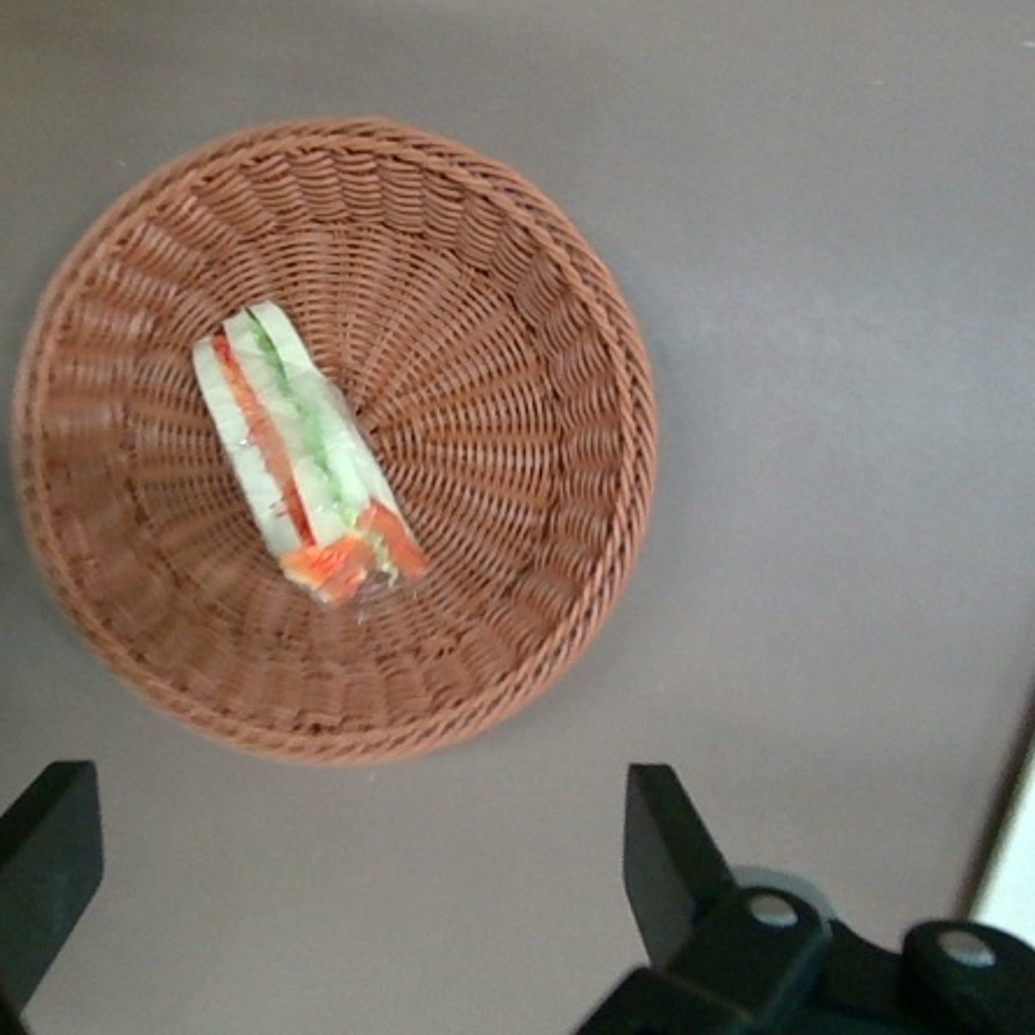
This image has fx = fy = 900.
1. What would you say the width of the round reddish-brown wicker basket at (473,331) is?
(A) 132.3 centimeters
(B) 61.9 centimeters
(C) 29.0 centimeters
(C) 29.0 centimeters
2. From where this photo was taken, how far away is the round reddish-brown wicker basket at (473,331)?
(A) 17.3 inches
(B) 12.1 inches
(A) 17.3 inches
